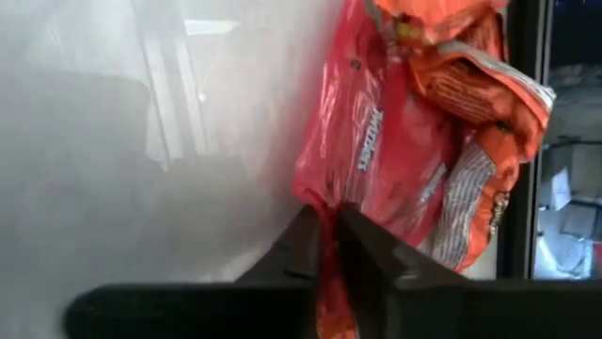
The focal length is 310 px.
The distance of the red packet at <362, 150> from point <138, 158> is about 0.075 m.
Measured from the camera, the red packet at <362, 150> is 0.115 m away.
The distance between the lens and point <379, 183> is 0.125 m.
